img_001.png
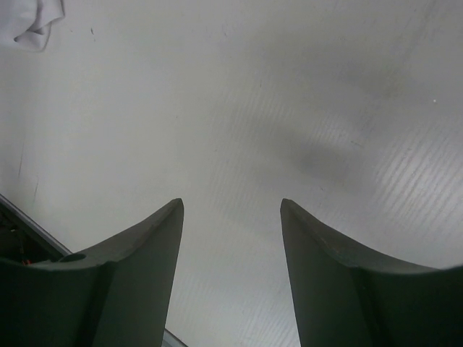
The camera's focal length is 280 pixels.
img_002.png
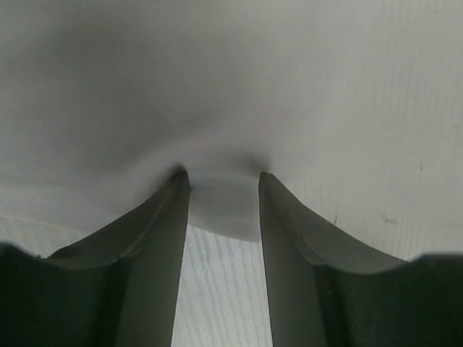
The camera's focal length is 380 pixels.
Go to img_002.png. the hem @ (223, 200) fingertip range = 1.2 cm.
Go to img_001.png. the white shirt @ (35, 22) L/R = Left.
